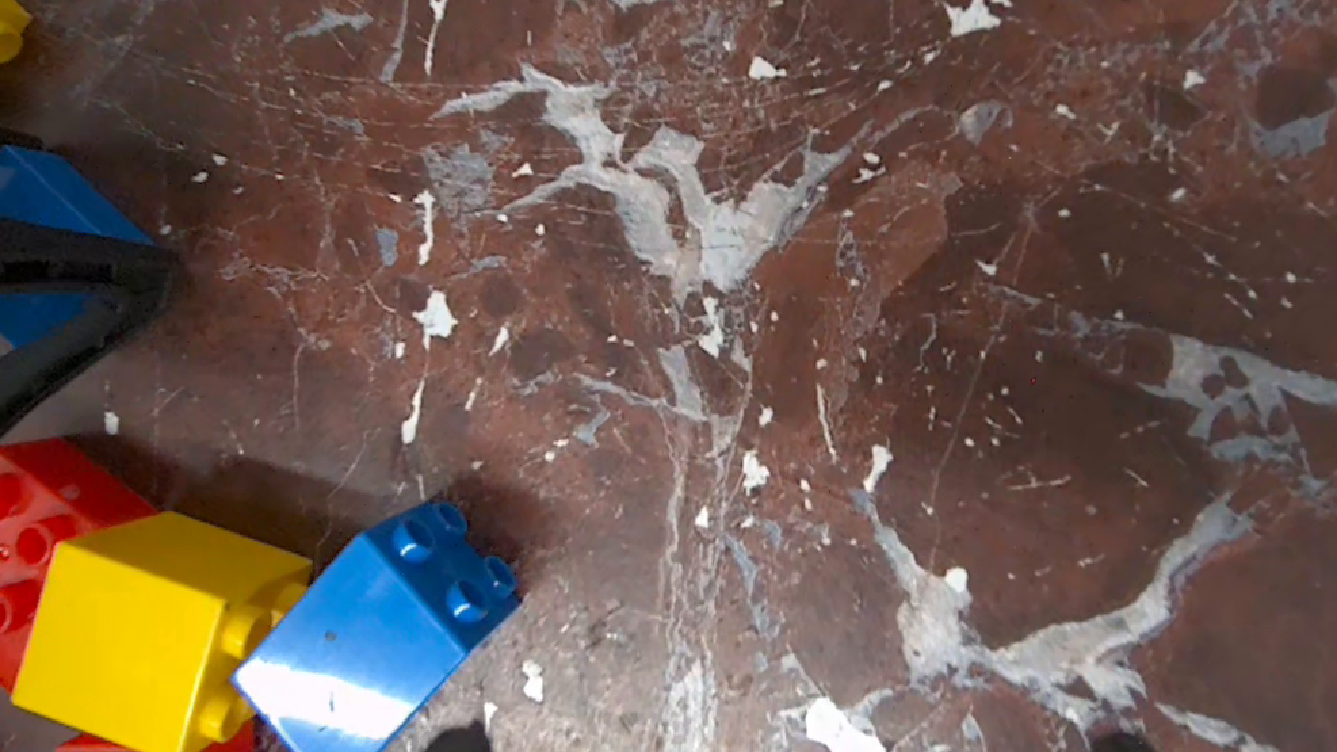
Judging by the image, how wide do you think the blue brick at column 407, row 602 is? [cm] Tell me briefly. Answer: 3.1 cm, roughly.
